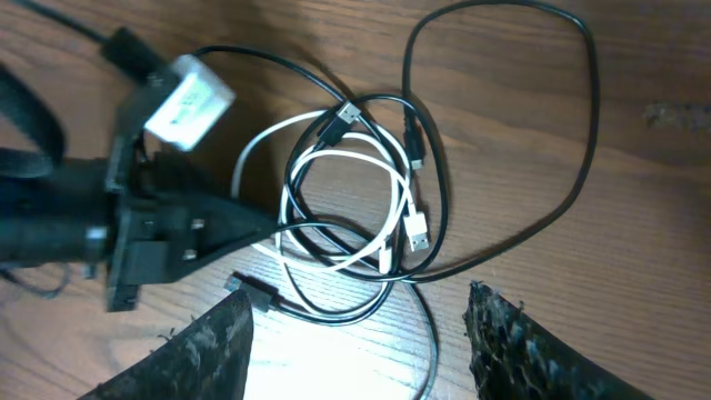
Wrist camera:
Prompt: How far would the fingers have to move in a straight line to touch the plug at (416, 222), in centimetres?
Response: My estimate: 16.6 centimetres.

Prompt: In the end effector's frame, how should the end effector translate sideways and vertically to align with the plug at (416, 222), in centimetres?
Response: Go 4.4 centimetres right and 5.0 centimetres down.

